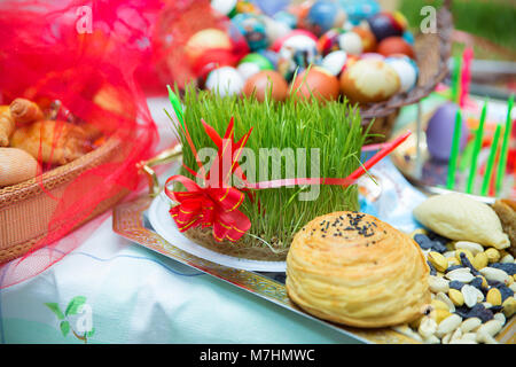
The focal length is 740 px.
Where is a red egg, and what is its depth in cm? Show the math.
Location: (317, 85)
Endpoints: (292, 82), (339, 87)
Apparent size = sqrt((339 - 292)^2 + (87 - 82)^2) = 47 px
Actual size ≈ 4.3 cm
Distance = focal length * actual size / apparent size = 740 * 4.3 / 47 = 67.7 cm
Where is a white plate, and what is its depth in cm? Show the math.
Location: (196, 249)
Endpoints: (149, 216), (283, 271)
Apparent size = sqrt((283 - 149)^2 + (271 - 216)^2) = 145 px
Actual size ≈ 11.9 cm
Distance = focal length * actual size / apparent size = 740 * 11.9 / 145 = 60.7 cm
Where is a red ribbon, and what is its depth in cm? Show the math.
Location: (227, 196)
Endpoints: (174, 201), (408, 134)
Apparent size = sqrt((408 - 174)^2 + (201 - 134)^2) = 243 px
Actual size ≈ 17.8 cm
Distance = focal length * actual size / apparent size = 740 * 17.8 / 243 = 54.2 cm
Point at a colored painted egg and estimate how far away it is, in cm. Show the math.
Location: (369, 82)
Endpoints: (341, 83), (399, 80)
Apparent size = sqrt((399 - 341)^2 + (83 - 80)^2) = 58 px
Actual size ≈ 5.5 cm
Distance = focal length * actual size / apparent size = 740 * 5.5 / 58 = 70.2 cm
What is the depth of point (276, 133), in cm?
55.5
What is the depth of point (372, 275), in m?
0.484
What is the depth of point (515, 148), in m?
0.812
